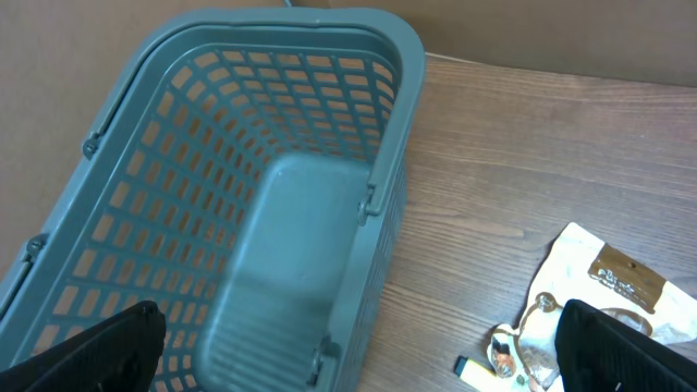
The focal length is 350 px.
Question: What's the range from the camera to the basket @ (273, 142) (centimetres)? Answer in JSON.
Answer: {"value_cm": 54.7}

